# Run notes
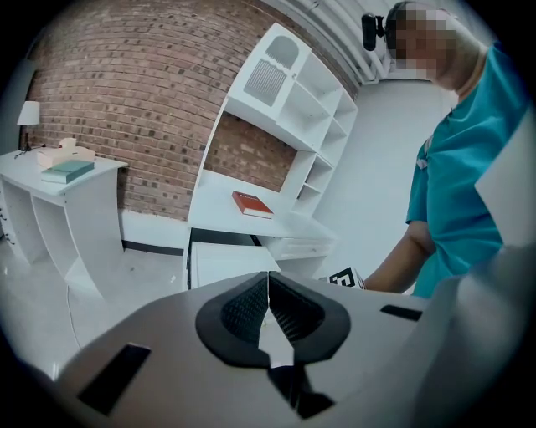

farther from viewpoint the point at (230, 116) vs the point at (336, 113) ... point at (336, 113)
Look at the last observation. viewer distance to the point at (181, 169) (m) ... 0.792
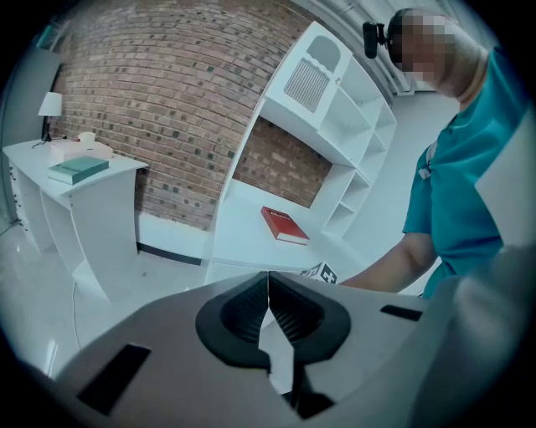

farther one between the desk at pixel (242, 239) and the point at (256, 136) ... point at (256, 136)
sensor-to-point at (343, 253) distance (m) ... 0.693
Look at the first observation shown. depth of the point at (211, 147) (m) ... 0.815
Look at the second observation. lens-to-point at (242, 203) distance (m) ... 0.698
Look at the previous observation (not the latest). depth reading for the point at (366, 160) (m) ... 0.849
